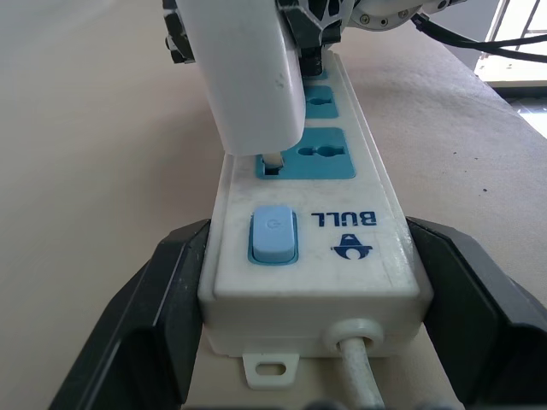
The distance between the camera and the switch @ column 273, row 236 comes out to 3.4 inches.
The switch @ column 273, row 236 is roughly 0.5 inches across.
The camera sees the white charger @ column 248, row 77 at a depth of 3.3 inches.
